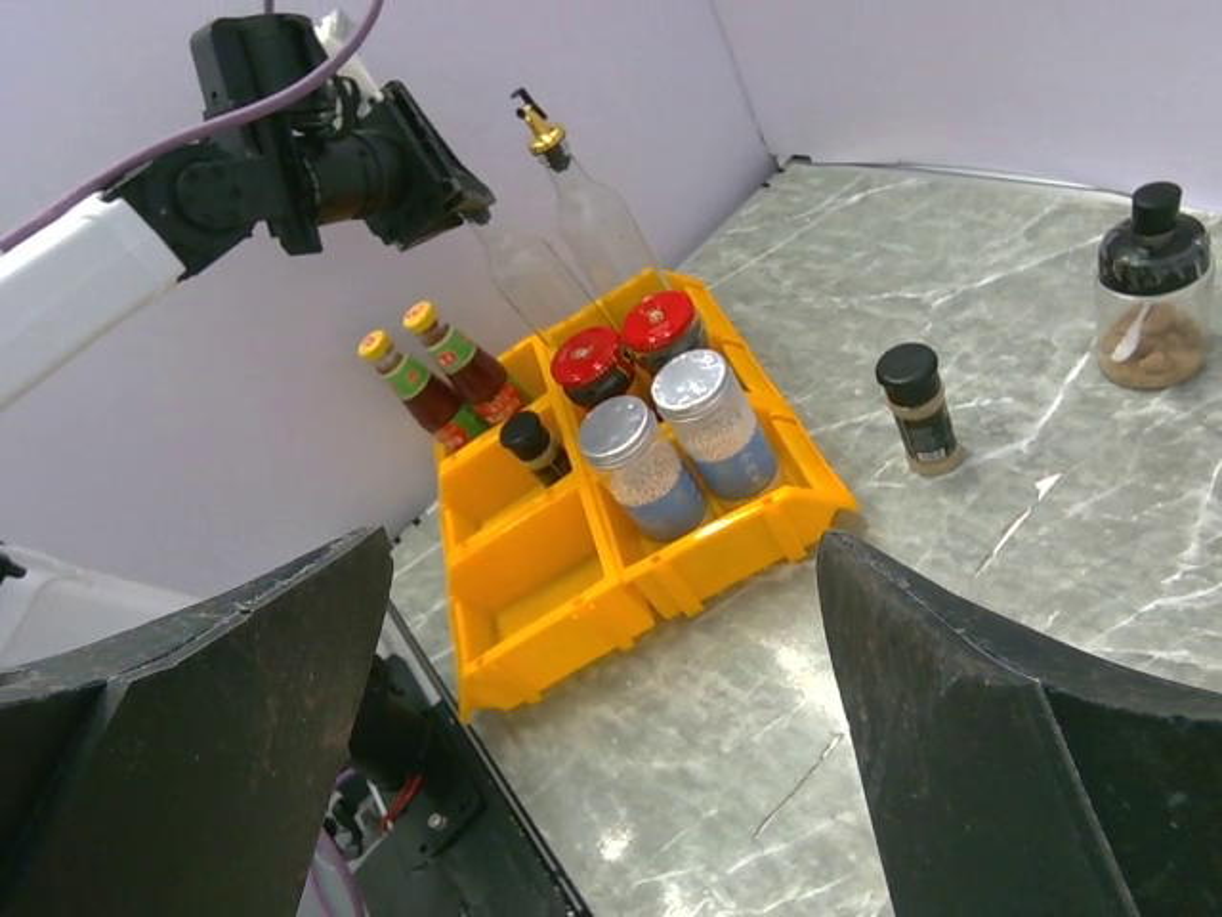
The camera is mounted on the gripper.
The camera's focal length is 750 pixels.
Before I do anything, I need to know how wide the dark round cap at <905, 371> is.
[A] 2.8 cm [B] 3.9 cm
B
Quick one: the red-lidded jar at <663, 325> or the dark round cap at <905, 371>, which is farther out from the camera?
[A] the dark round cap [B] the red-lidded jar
B
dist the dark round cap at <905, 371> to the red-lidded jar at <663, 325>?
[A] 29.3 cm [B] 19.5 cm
B
